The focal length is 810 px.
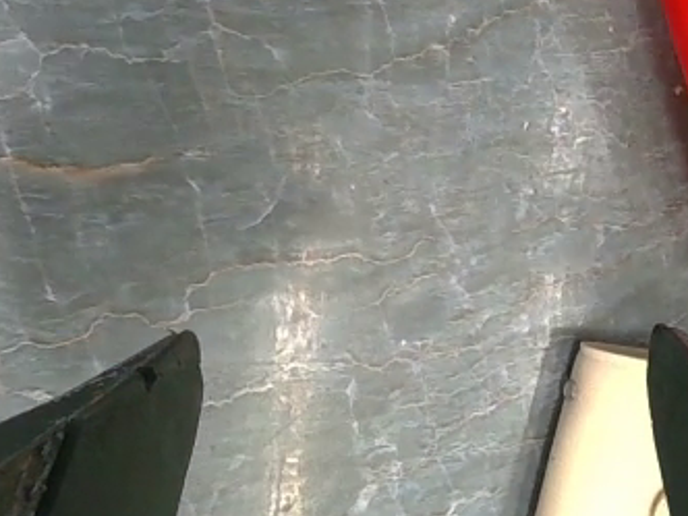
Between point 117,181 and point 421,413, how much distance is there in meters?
0.113

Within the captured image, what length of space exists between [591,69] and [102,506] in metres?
0.197

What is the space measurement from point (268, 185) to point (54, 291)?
5.9cm

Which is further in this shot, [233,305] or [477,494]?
[477,494]

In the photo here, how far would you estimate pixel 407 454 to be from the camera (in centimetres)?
25.2

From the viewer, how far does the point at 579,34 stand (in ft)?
0.793

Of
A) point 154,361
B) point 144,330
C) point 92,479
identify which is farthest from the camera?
point 144,330

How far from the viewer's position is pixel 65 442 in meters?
0.098

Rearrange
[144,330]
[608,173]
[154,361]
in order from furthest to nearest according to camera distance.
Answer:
[608,173]
[144,330]
[154,361]

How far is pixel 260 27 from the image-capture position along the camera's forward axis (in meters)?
0.212

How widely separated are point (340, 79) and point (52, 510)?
152mm

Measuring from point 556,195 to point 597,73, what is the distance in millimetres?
40

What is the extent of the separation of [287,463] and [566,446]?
0.298 ft

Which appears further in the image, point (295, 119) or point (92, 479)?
point (295, 119)

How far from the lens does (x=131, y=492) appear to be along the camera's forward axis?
117 millimetres

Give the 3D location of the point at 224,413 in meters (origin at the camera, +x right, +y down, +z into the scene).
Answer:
(-0.032, 0.043, 0.230)

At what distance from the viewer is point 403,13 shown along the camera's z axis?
223 mm

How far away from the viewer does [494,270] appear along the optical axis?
249 mm

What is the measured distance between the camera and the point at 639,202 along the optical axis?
262 millimetres

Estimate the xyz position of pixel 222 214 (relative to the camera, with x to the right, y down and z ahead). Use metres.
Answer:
(-0.031, -0.012, 0.218)

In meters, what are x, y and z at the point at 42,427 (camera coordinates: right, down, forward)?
(-0.036, 0.020, 0.101)

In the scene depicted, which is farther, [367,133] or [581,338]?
[581,338]

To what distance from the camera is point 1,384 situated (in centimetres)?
20.9
